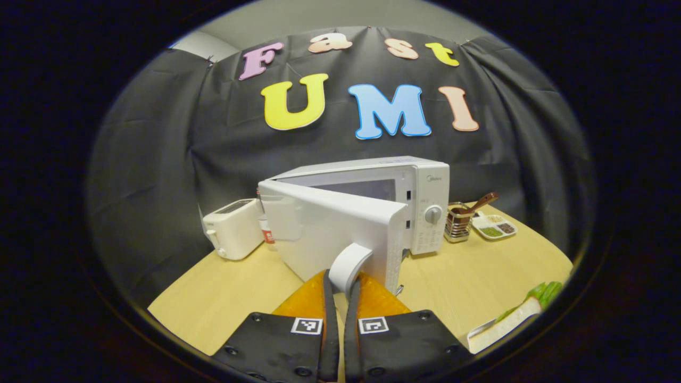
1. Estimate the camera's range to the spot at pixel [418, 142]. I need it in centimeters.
70.8 centimeters.
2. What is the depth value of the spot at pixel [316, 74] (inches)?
25.4 inches.
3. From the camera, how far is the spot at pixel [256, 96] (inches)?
26.4 inches.
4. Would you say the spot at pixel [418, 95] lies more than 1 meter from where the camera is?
Nope.
